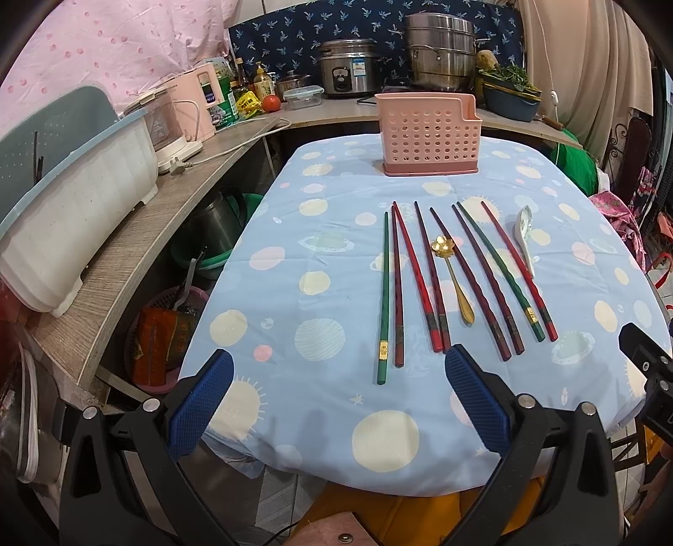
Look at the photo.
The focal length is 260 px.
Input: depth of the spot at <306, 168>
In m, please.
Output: 0.501 m.
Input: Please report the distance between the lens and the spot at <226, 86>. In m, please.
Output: 0.655 m.
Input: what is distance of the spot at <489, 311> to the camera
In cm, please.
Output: 22.0 cm.
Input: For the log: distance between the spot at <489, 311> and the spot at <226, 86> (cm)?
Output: 96.2 cm.
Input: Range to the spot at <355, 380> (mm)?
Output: 205 mm.
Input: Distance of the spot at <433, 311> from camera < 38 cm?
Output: Yes.
